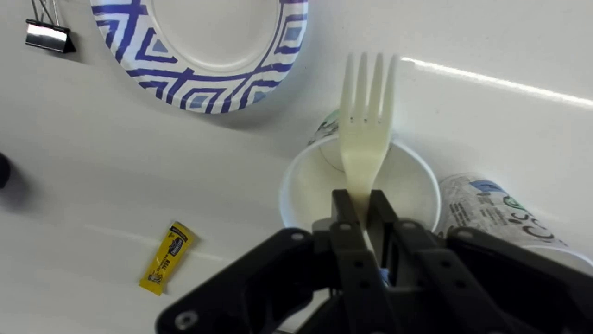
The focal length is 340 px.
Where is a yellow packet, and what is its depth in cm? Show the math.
Location: (166, 259)
Edges: (156, 252), (178, 265)
Apparent size = √((178 − 156)² + (265 − 252)²) = 26 px
Physical size ≈ 2.8 cm
Depth = focal length × physical size ÷ apparent size = 340 × 2.8 ÷ 26 = 36.6 cm
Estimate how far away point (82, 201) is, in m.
0.357
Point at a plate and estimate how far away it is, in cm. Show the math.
Location: (204, 95)
Edges: (114, 57), (297, 57)
Apparent size = 297 − 114 = 183 px
Physical size ≈ 13.2 cm
Depth = focal length × physical size ÷ apparent size = 340 × 13.2 ÷ 183 = 24.5 cm
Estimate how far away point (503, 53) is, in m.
0.245
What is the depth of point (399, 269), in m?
0.124
